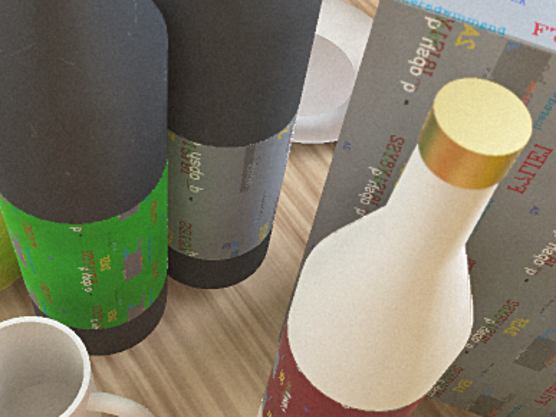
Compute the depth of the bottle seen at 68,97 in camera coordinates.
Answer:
29.0 centimeters
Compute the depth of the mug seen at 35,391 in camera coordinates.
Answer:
45.9 centimeters
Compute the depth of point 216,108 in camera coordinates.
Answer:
36.9 centimeters
